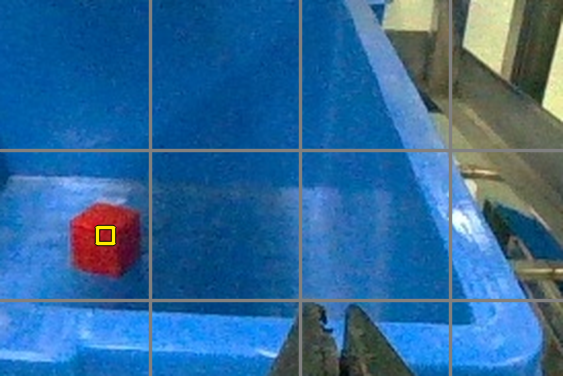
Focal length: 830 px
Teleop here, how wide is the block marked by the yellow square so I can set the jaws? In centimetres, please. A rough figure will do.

5 centimeters

